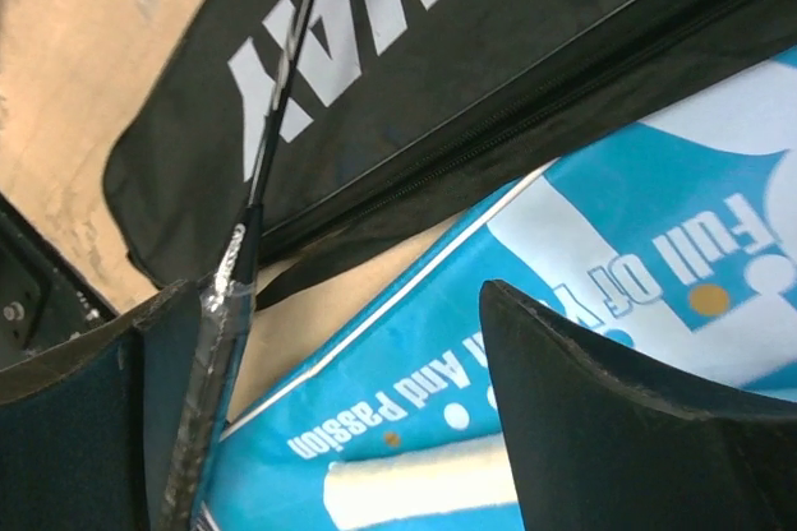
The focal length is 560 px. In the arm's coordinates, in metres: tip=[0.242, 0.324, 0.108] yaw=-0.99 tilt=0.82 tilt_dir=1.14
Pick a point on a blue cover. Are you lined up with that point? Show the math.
Blue cover: at (686, 236)
Going straight down, the gripper lands at: (444, 231)
Gap right in the image ~ 0.082 m
Gap up in the image ~ 0.007 m
Image right, in the arm's axes = (cos(yaw), sin(yaw)) = (cos(-0.99), sin(-0.99)) = (0.549, -0.836)
Image up, in the arm's axes = (-sin(yaw), cos(yaw)) = (0.836, 0.549)
Move = gap right * image right + gap up * image up = 0.082 * (0.549, -0.836) + 0.007 * (0.836, 0.549) = (0.051, -0.065) m
New position = tip + move = (0.242, 0.324) + (0.051, -0.065) = (0.293, 0.259) m
Distance to move = sqrt(0.051**2 + (-0.065)**2) = 0.083 m
Lined up (within 0.02 m)? 0.083 >= 0.02, so no
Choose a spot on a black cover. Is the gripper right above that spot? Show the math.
Black cover: at (595, 17)
Going straight down, the gripper lands at: (444, 231)
Gap right in the image ~ 0.048 m
Gap up in the image ~ 0.077 m
Image right, in the arm's axes = (cos(yaw), sin(yaw)) = (cos(-0.99), sin(-0.99)) = (0.549, -0.836)
Image up, in the arm's axes = (-sin(yaw), cos(yaw)) = (0.836, 0.549)
Move = gap right * image right + gap up * image up = 0.048 * (0.549, -0.836) + 0.077 * (0.836, 0.549) = (0.091, 0.002) m
New position = tip + move = (0.242, 0.324) + (0.091, 0.002) = (0.333, 0.326) m
Distance to move = sqrt(0.091**2 + 0.002**2) = 0.091 m
Lined up (within 0.02 m)? 0.091 >= 0.02, so no
